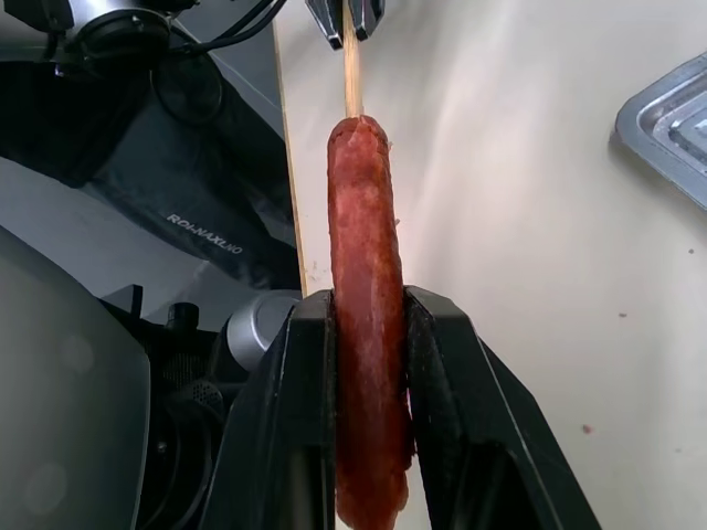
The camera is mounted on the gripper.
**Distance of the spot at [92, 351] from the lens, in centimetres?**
22.0 centimetres.

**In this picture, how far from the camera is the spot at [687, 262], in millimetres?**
150 millimetres.

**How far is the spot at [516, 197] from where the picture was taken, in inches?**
7.8 inches.

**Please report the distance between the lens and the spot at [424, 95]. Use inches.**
10.1 inches.

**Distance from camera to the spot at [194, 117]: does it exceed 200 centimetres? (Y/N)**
N.

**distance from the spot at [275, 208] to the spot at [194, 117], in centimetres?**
22.1 centimetres.

